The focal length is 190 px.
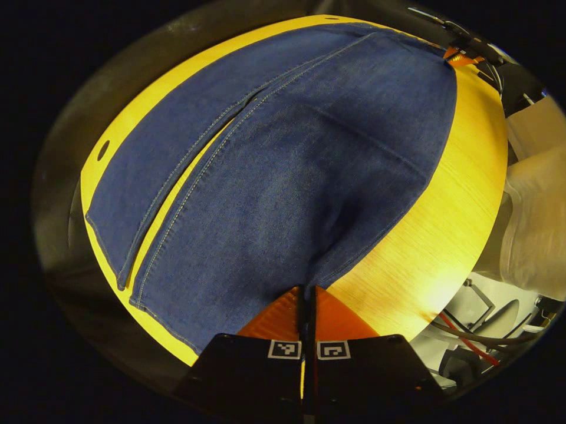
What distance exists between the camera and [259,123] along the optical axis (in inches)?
5.75

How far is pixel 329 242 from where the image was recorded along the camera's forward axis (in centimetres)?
12.6

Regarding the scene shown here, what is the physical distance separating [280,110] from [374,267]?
165 mm

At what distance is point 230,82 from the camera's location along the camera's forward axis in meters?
0.164

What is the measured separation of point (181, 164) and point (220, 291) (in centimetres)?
13.5

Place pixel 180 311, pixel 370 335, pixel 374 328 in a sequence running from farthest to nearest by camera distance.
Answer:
pixel 180 311
pixel 374 328
pixel 370 335

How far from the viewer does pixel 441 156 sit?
0.120 metres

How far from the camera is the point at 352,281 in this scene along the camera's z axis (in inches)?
4.80

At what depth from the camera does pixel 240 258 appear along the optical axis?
0.135m

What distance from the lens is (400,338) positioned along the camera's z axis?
52 mm

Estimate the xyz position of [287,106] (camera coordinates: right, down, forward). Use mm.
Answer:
(0, -107, 144)

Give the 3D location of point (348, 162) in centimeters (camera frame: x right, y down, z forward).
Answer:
(4.8, -4.3, 13.0)

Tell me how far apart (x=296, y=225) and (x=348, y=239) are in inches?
1.52

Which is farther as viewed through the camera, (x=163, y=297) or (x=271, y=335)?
(x=163, y=297)

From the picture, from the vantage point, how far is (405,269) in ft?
0.380

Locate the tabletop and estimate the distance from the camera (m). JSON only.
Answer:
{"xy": [440, 235], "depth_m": 0.113}

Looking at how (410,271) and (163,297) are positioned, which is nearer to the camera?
(410,271)

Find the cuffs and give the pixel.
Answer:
(122, 277)

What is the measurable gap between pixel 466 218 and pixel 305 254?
151 millimetres
